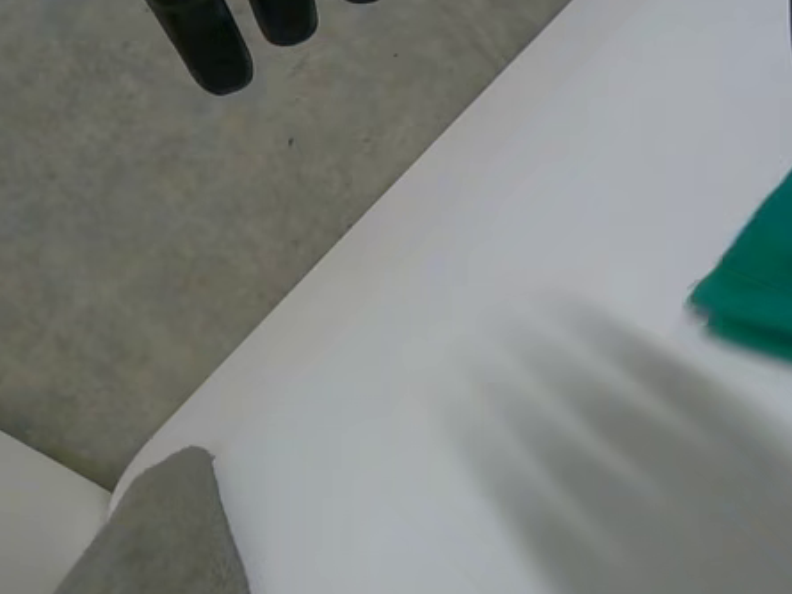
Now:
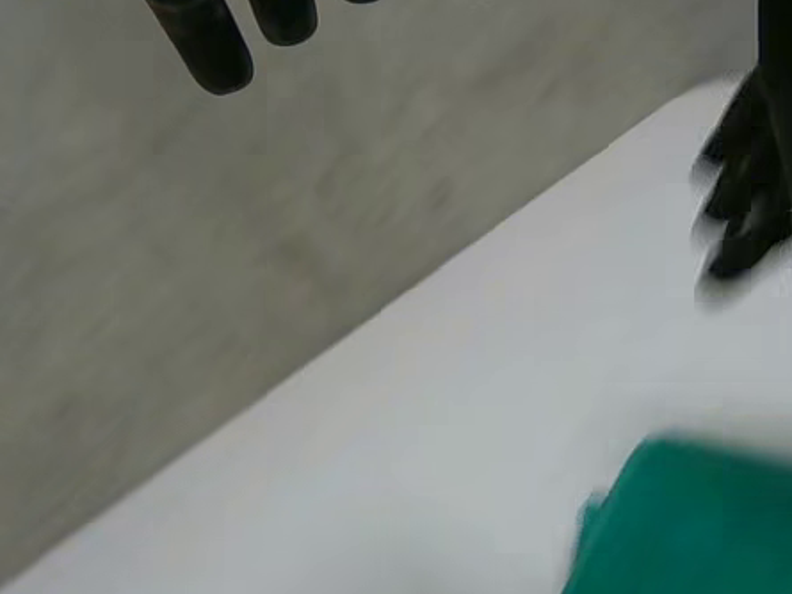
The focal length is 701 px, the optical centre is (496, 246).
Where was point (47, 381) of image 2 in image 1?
[271, 118]
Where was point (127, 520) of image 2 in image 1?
[368, 230]
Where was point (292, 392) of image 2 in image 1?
[489, 101]
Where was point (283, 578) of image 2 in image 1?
[518, 220]
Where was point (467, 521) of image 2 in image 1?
[692, 125]
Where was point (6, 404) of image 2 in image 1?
[244, 142]
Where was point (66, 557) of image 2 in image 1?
[327, 266]
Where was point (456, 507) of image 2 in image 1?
[678, 119]
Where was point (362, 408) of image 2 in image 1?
[560, 86]
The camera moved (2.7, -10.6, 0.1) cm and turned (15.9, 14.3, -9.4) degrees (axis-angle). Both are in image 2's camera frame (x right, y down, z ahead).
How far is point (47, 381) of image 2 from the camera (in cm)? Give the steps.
In image 1: (271, 118)
Lens distortion: small
Corrected for the turn = (271, 118) rotated by (-15.9, -14.3, 9.4) degrees = (75, 257)
Parallax in y = 257 - 381 = -124 px
Pixels from centre = 257 - 246 = 11 px
Depth = (focal length * move down - pixels from centre * move ahead) / parallax = (701 * (-10.6) - 11 * 0.1) / (-124) = (-7430.6 - 1.1) / (-124) = -7431.7 / (-124) = 59.9 cm
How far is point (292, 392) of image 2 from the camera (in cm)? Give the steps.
In image 1: (489, 101)
Lens distortion: small
Corrected for the turn = (489, 101) rotated by (-15.9, -14.3, 9.4) degrees = (320, 283)
Parallax in y = 283 - 392 = -109 px
Pixels from centre = 283 - 246 = 37 px
Depth = (focal length * move down - pixels from centre * move ahead) / parallax = (701 * (-10.6) - 37 * 0.1) / (-109) = (-7430.6 - 3.7) / (-109) = -7434.3 / (-109) = 68.2 cm
